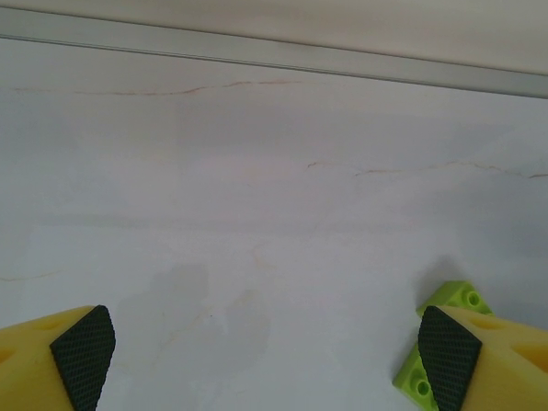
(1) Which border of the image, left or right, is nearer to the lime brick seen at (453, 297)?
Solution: right
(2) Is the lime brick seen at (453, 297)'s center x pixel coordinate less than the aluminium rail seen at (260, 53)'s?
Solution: no
